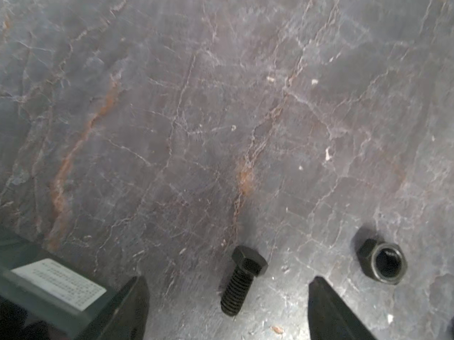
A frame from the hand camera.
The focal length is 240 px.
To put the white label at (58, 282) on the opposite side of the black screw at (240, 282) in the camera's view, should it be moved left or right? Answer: Right
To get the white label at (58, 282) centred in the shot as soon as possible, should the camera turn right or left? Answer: Left
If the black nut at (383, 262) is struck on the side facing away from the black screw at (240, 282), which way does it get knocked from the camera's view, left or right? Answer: Left
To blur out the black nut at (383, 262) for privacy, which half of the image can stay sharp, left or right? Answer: Left
